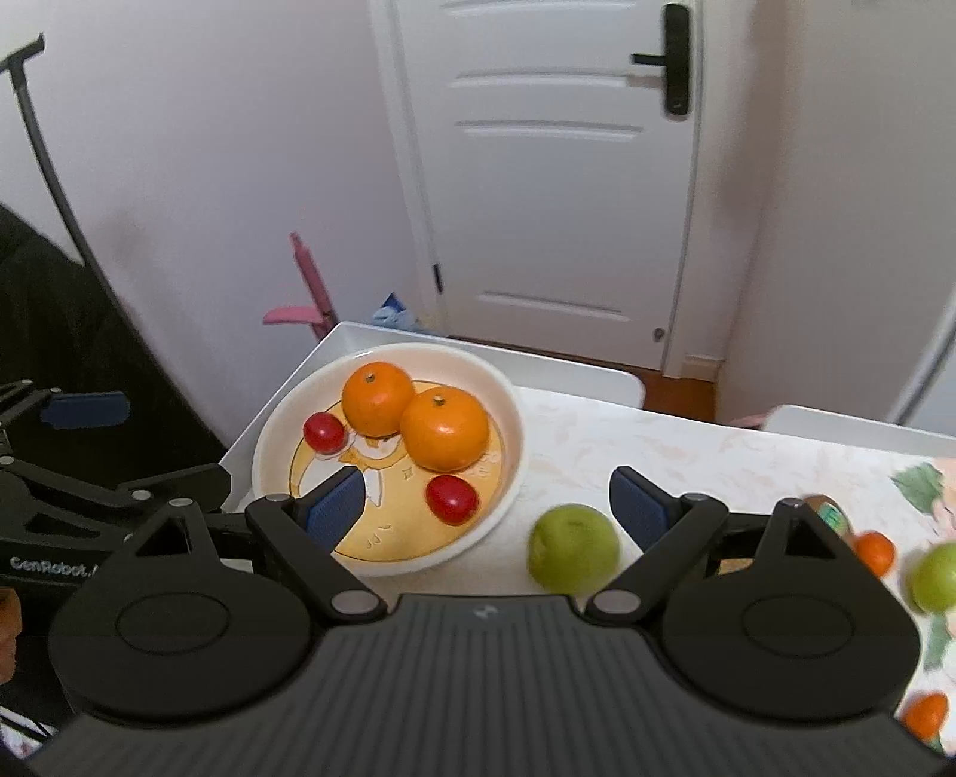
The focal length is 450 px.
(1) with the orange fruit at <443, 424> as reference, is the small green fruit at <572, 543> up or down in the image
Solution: down
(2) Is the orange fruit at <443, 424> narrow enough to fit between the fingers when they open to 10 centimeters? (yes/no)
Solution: yes
